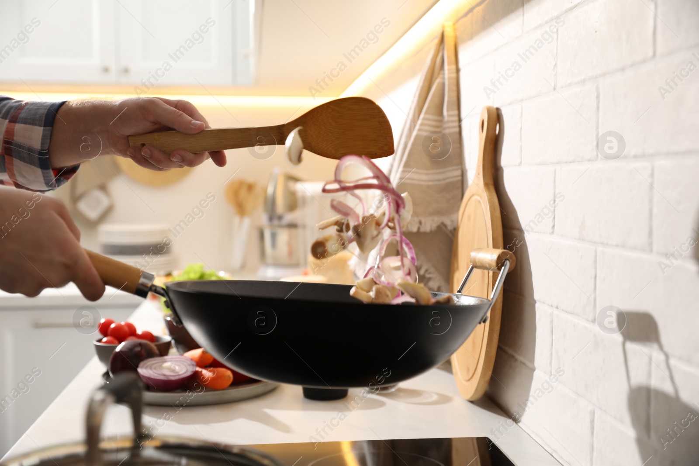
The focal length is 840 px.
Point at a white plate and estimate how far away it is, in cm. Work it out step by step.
Pixel: (204, 394)
Edge pixels: (106, 381), (278, 385)
Span in pixels = sqrt((278 - 106)**2 + (385 - 381)**2) = 172 px
Actual span ~ 22.8 cm
Depth = focal length * actual span / span in pixels = 840 * 22.8 / 172 = 111.3 cm
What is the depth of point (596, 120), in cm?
85.2
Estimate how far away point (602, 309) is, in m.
0.851
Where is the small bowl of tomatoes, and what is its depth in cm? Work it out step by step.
Pixel: (124, 335)
Edge pixels: (94, 340), (171, 340)
Span in pixels = 171 - 94 = 77 px
Actual span ~ 11.5 cm
Depth = focal length * actual span / span in pixels = 840 * 11.5 / 77 = 125.5 cm
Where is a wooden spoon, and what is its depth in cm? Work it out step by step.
Pixel: (315, 132)
Edge pixels: (129, 141), (389, 126)
Span in pixels = sqrt((389 - 129)**2 + (141 - 126)**2) = 260 px
Actual span ~ 27.5 cm
Depth = focal length * actual span / span in pixels = 840 * 27.5 / 260 = 88.8 cm
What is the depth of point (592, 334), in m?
0.872
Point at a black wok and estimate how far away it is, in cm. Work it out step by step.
Pixel: (315, 326)
Edge pixels: (102, 277), (469, 333)
Span in pixels = sqrt((469 - 102)**2 + (333 - 277)**2) = 371 px
Actual span ~ 35.0 cm
Depth = focal length * actual span / span in pixels = 840 * 35.0 / 371 = 79.2 cm
